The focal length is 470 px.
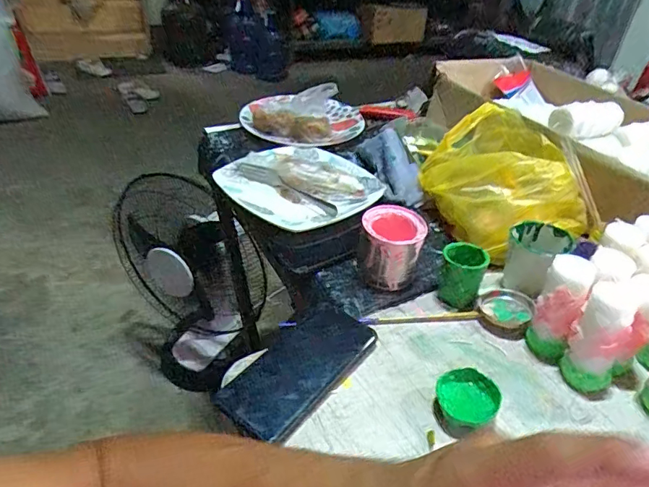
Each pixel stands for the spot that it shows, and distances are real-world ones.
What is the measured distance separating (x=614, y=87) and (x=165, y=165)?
3.328 feet

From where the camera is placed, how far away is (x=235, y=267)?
1283 mm

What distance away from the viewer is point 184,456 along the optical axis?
1.104ft

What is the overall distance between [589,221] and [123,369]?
136.1cm

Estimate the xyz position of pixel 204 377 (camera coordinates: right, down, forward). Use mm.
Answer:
(-362, 406, 1428)

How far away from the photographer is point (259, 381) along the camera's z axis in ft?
1.472

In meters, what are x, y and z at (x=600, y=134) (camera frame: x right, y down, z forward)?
(0.413, -0.162, 0.704)

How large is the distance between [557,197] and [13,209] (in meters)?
2.164

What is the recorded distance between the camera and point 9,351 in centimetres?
154.3

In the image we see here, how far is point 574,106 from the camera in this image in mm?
693

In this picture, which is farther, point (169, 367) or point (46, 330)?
point (46, 330)

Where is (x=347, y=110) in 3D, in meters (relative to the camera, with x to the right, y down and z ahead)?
(0.046, -0.267, 0.943)

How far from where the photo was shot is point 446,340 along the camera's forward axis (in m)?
0.511

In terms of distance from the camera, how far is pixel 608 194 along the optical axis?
0.610 m

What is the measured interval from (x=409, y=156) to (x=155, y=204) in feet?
2.385

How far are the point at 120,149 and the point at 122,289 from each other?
0.868 m

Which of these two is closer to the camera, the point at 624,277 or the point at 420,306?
the point at 624,277

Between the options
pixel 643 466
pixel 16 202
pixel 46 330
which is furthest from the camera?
pixel 16 202

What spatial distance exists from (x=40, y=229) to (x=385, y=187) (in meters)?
1.951

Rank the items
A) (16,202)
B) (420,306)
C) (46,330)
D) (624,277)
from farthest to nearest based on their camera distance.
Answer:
1. (16,202)
2. (46,330)
3. (420,306)
4. (624,277)

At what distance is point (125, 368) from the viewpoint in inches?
58.13

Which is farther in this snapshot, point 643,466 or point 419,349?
point 419,349

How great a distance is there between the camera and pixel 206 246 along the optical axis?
4.073 ft
